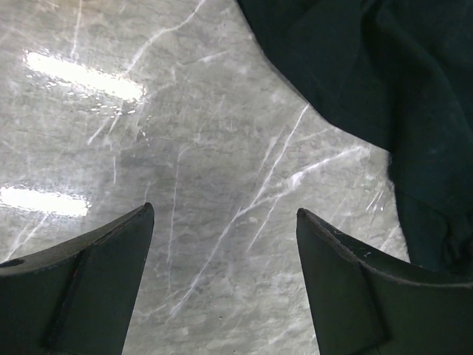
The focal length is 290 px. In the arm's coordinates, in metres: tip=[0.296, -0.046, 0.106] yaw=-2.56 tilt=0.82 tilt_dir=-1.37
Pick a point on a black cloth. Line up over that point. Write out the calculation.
Black cloth: at (383, 66)
Where the gripper would land: (184, 185)
Gap right in the picture ≈ 0.197 m
Gap up in the picture ≈ 0.112 m
Picture right, in the arm's axes = (cos(yaw), sin(yaw)) = (cos(-2.56), sin(-2.56)) = (-0.836, -0.549)
Picture up, in the arm's axes = (-sin(yaw), cos(yaw)) = (0.549, -0.836)
Move = gap right × picture right + gap up × picture up = 0.197 × (-0.836, -0.549) + 0.112 × (0.549, -0.836) = (-0.103, -0.202) m
New position = tip + move = (0.296, -0.046) + (-0.103, -0.202) = (0.193, -0.248) m
Length of the move = √((-0.103)² + (-0.202)²) = 0.227 m
Lined up before moving (within 0.02 m)? 0.227 ≥ 0.02, so no
